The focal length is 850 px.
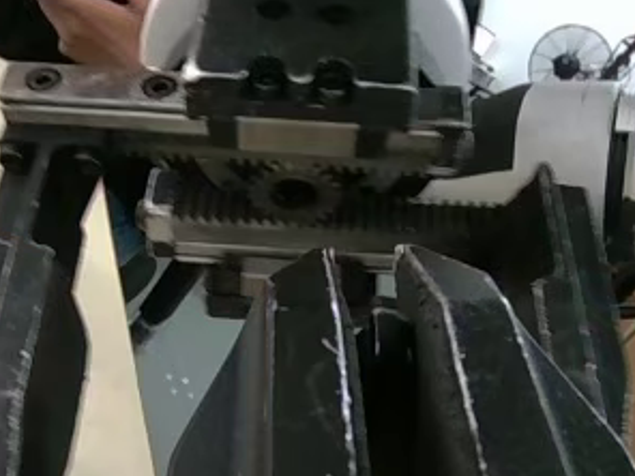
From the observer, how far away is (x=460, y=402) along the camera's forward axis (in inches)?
2.60

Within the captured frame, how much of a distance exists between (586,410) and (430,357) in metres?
0.013

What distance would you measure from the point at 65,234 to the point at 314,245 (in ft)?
0.136

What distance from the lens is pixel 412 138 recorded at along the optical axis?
12.6cm

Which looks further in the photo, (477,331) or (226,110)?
(226,110)

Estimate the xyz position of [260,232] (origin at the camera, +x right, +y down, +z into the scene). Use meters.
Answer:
(-0.010, -0.001, 0.141)

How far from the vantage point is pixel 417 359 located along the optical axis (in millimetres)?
76

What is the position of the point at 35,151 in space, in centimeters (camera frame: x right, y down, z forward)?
(-4.6, -1.4, 13.6)

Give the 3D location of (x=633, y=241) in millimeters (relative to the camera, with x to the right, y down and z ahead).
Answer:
(108, 1, 291)

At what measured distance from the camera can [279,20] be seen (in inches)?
4.96

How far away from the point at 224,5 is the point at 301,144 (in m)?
0.025

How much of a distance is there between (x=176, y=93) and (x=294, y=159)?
21 millimetres

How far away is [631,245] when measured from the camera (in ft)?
0.957

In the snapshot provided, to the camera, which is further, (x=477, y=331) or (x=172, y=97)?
(x=172, y=97)

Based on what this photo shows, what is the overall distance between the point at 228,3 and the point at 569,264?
0.064 m

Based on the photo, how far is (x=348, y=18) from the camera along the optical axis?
0.415 ft

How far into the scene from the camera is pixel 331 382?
0.216 feet

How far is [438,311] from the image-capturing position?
0.075 meters

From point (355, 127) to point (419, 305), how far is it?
0.159 ft

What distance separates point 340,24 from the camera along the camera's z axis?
0.126 m
